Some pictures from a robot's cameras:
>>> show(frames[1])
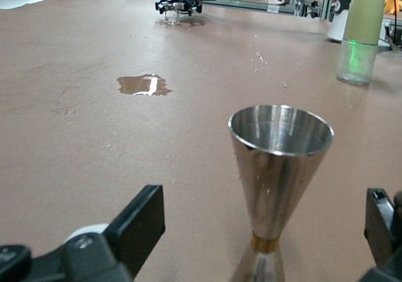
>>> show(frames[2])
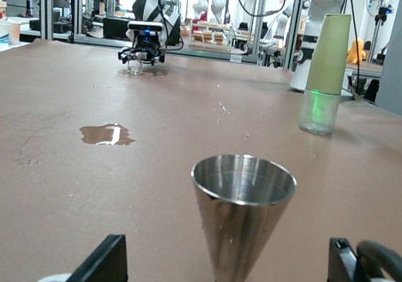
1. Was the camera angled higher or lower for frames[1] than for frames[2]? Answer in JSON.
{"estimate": "lower"}
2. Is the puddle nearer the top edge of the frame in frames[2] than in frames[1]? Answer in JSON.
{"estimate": "no"}
